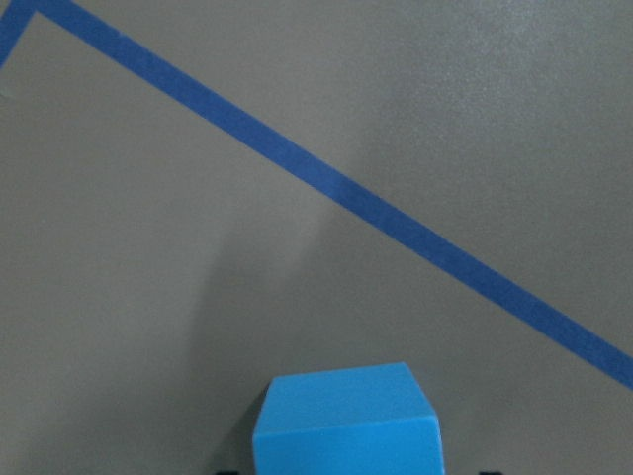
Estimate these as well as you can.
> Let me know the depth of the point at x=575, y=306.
~0.168 m
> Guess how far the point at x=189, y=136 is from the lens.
~0.170 m
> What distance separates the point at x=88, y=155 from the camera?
~0.171 m
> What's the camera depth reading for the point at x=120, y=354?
~0.174 m
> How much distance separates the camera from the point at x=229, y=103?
~0.169 m
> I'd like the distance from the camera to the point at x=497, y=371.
~0.170 m
